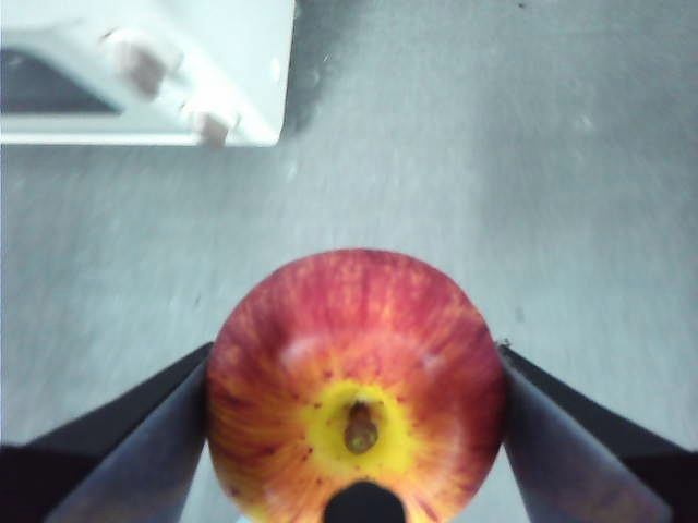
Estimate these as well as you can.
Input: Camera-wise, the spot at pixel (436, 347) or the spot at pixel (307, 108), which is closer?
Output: The spot at pixel (436, 347) is closer.
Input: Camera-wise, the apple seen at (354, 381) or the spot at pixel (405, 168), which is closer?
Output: The apple seen at (354, 381) is closer.
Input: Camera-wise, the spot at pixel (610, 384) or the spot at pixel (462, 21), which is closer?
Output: The spot at pixel (610, 384) is closer.
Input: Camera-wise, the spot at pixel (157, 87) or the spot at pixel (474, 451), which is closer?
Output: The spot at pixel (474, 451) is closer.
